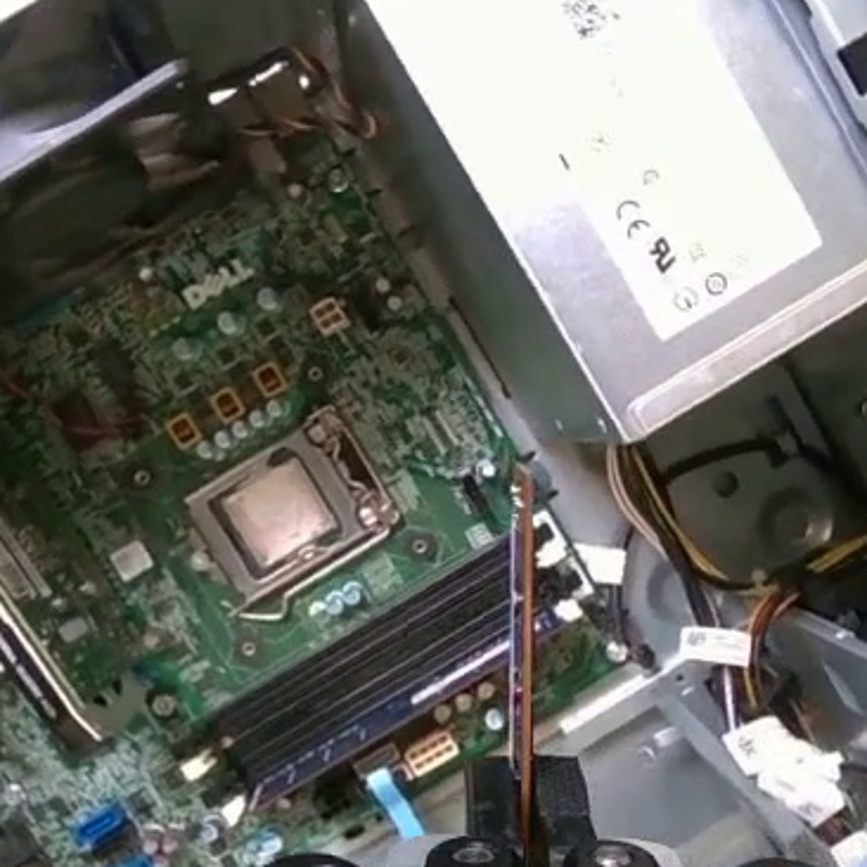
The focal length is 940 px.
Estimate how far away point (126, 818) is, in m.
0.355
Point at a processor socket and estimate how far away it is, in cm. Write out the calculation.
Position in the image: (299, 508)
Edge pixels: (218, 566), (370, 465)
Size in pixels = sqrt((370 - 218)**2 + (566 - 465)**2) = 182 px
True size ~ 6.7 cm
Distance = focal length * true size / size in pixels = 940 * 6.7 / 182 = 34.6 cm
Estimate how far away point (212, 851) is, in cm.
35.9
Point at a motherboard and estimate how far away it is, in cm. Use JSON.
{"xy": [164, 536], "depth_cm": 34.9}
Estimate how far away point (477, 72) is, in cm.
20.2
